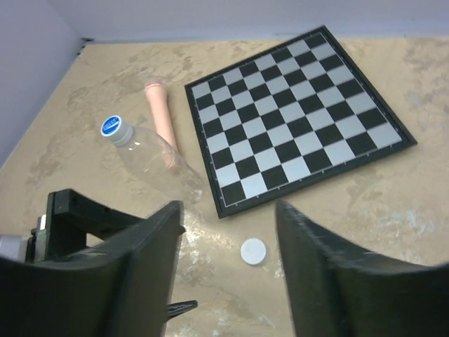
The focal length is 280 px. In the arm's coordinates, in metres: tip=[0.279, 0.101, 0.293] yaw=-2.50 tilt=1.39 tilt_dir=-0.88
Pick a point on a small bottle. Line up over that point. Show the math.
Small bottle: at (150, 159)
Spot straight below the gripper: (289, 278)
Error right in the image: about -0.144 m
Error up in the image: about 0.129 m
Image right, in the arm's axes = (cos(yaw), sin(yaw)) = (cos(-2.50), sin(-2.50)) = (-0.801, -0.598)
Image up, in the arm's axes = (-sin(yaw), cos(yaw)) = (0.598, -0.801)
Move = error right * image right + error up * image up = -0.144 * (-0.801, -0.598) + 0.129 * (0.598, -0.801) = (0.192, -0.017) m
New position = tip + move = (0.279, 0.101) + (0.192, -0.017) = (0.471, 0.084) m
Distance to move = sqrt(0.192^2 + (-0.017)^2) = 0.193 m
Already lined up (within 0.02 m)? 0.193 >= 0.02, so no
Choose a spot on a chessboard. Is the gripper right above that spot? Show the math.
Chessboard: at (292, 117)
Spot straight below the gripper: (289, 278)
Error right in the image: about 0.035 m
Error up in the image: about 0.259 m
Image right, in the arm's axes = (cos(yaw), sin(yaw)) = (cos(-2.50), sin(-2.50)) = (-0.801, -0.598)
Image up, in the arm's axes = (-sin(yaw), cos(yaw)) = (0.598, -0.801)
Move = error right * image right + error up * image up = 0.035 * (-0.801, -0.598) + 0.259 * (0.598, -0.801) = (0.127, -0.228) m
New position = tip + move = (0.279, 0.101) + (0.127, -0.228) = (0.406, -0.127) m
Distance to move = sqrt(0.127^2 + (-0.228)^2) = 0.261 m
Lined up (within 0.02 m)? 0.261 >= 0.02, so no
